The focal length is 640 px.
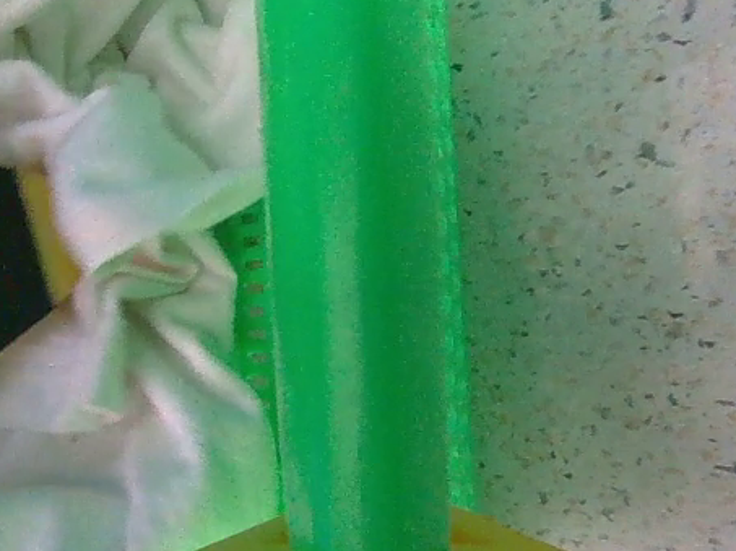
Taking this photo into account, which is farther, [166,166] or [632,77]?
[166,166]

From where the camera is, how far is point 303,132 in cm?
5.0

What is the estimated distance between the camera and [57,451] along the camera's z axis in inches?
6.17

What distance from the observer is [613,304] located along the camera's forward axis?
0.140 metres

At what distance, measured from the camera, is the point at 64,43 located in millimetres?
157

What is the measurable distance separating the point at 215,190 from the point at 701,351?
4.50 inches

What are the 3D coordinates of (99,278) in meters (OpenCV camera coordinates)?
(-0.065, 0.001, 0.155)

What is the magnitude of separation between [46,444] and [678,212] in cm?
15.8

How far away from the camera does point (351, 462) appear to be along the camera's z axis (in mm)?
49

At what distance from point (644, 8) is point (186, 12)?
0.108 meters

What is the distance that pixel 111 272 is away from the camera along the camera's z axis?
154 mm

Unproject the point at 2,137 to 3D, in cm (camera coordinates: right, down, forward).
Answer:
(-9.1, -3.4, 15.8)

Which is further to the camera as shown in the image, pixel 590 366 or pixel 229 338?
pixel 229 338

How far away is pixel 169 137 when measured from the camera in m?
0.158

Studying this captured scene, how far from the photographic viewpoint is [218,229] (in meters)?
0.171

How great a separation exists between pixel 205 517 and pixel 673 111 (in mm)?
136

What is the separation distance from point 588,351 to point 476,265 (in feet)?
0.109

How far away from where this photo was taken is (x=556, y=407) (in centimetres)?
14.9

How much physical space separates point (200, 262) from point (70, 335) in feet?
0.120

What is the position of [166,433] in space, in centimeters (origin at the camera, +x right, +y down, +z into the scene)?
(-4.9, 3.9, 15.4)
